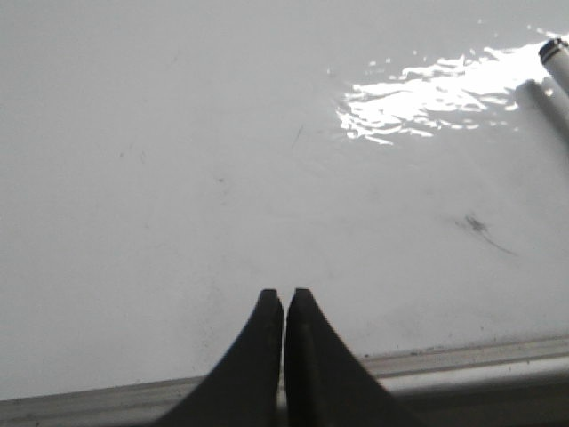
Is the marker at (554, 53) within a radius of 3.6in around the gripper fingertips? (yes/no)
No
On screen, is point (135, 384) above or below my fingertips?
Below
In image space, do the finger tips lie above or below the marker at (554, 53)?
Below
